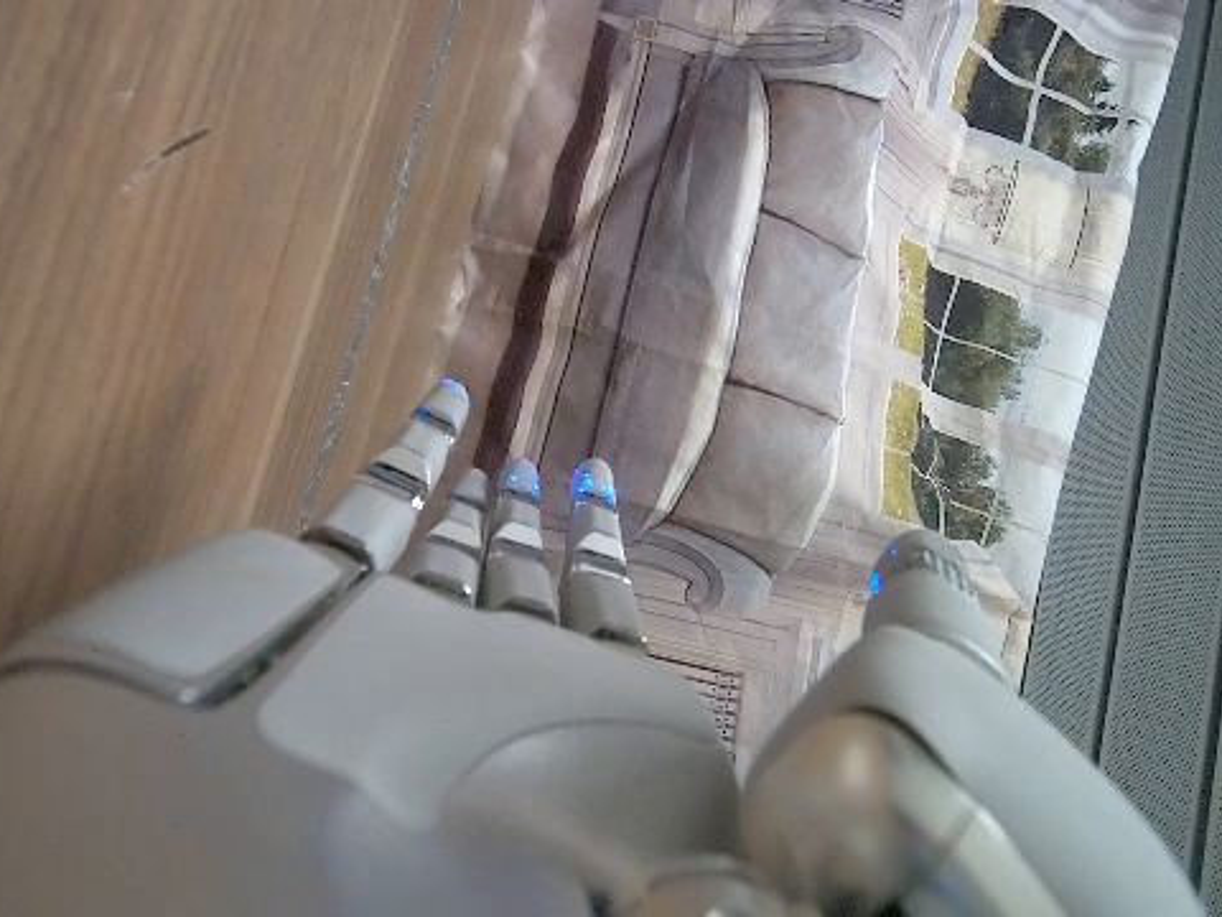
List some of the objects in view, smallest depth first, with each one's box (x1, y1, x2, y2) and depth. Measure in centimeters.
printed room poster: [448, 0, 1184, 746], 65.0 cm
gray perforated panel: [1023, 0, 1209, 754], 125.9 cm

